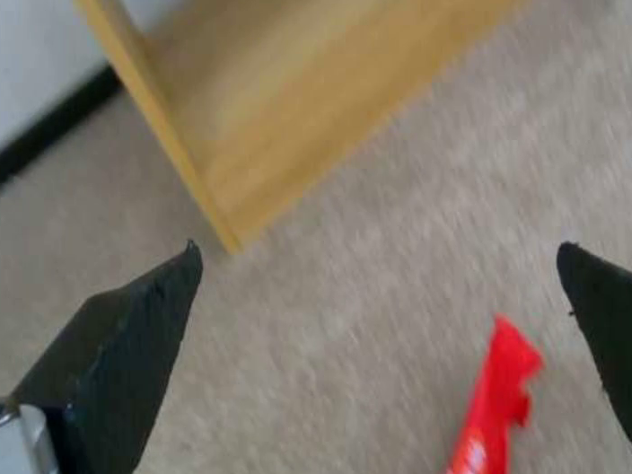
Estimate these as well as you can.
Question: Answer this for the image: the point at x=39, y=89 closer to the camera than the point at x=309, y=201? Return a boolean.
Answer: False

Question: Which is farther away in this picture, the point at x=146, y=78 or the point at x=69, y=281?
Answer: The point at x=69, y=281

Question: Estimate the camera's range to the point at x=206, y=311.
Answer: About 21.7 inches

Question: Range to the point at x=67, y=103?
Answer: About 35.3 inches

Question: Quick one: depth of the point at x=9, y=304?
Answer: About 28.4 inches

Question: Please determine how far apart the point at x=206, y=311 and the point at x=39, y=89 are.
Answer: About 22.7 inches

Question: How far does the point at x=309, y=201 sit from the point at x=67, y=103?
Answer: About 23.6 inches

